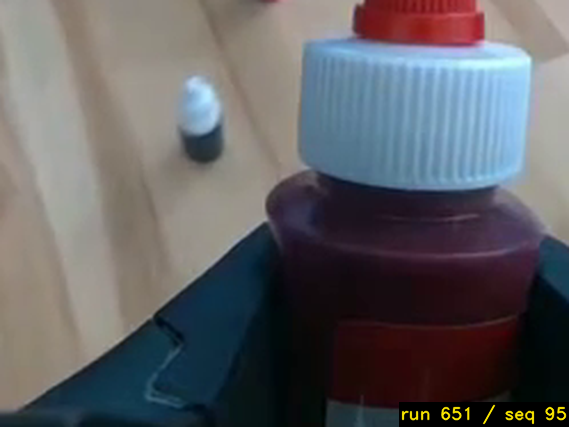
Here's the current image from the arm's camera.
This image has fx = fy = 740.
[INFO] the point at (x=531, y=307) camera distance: 9 centimeters.
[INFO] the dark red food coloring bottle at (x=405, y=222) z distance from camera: 9 centimeters.
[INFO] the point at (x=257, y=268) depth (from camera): 9 centimeters.
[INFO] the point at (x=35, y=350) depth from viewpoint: 30 centimeters.
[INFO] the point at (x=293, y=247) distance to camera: 9 centimeters.
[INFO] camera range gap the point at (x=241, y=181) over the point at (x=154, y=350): 26 centimeters.
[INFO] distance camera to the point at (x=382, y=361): 9 centimeters.
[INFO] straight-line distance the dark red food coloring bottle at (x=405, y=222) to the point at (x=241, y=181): 25 centimeters.
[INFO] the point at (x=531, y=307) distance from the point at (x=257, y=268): 3 centimeters.
